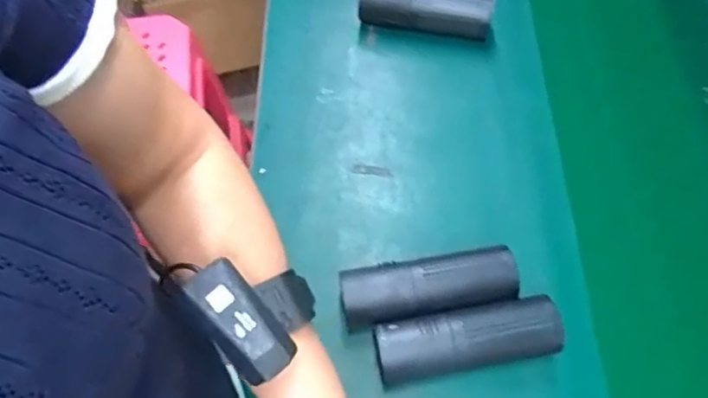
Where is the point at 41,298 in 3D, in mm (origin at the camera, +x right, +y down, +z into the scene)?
(-98, 31, 180)

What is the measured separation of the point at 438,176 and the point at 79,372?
48.9 cm

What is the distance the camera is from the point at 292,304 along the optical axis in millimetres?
361

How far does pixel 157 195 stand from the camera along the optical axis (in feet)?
1.09

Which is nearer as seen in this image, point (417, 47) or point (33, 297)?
point (33, 297)

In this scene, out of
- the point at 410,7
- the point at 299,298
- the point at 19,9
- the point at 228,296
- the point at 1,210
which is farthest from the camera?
the point at 410,7

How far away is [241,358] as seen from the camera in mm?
309

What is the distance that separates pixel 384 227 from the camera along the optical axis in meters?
0.60

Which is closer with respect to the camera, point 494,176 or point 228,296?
point 228,296

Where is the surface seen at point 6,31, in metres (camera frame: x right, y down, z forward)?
(-0.128, -0.062, 0.212)

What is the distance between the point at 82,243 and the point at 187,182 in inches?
5.79

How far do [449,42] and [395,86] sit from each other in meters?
0.10

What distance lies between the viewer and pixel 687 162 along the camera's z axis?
708 millimetres

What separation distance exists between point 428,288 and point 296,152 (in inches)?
9.18

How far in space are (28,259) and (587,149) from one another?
737 mm

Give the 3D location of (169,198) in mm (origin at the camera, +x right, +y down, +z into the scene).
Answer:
(-109, 0, 337)

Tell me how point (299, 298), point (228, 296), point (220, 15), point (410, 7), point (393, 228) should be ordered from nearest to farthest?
point (228, 296) → point (299, 298) → point (393, 228) → point (410, 7) → point (220, 15)

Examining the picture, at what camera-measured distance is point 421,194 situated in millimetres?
624

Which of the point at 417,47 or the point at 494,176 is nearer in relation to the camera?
the point at 494,176

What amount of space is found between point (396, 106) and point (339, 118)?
6.9 centimetres

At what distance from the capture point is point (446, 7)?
2.280 feet

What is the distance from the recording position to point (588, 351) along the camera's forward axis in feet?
1.74

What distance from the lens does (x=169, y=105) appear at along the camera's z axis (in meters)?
0.32
